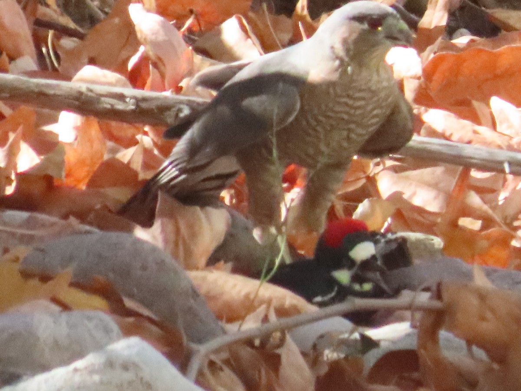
the diagonal branch @ (305,320) depth from viewpoint: 34.3 inches
Euclidean distance the diagonal branch @ (305,320) to the dry leaf @ (245,295): 6.8 inches
depth at the dry leaf @ (245,295): 40.8 inches
the spot at (241,306) z distance from camera: 40.7 inches
farthest of the spot at (150,257) and the spot at (391,273): the spot at (391,273)
